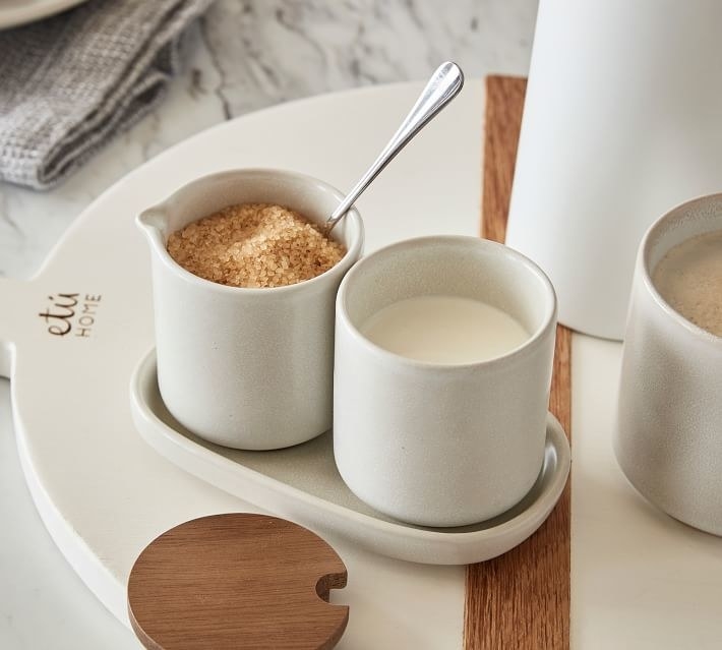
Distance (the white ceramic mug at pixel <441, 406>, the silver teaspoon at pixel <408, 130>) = 128mm
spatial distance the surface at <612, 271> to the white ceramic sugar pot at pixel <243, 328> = 177mm
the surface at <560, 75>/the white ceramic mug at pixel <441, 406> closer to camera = The white ceramic mug at pixel <441, 406>
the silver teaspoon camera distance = 697mm
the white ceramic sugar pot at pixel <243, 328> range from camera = 663mm
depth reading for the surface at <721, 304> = 662mm
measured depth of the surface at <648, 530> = 686mm
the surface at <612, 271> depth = 751mm
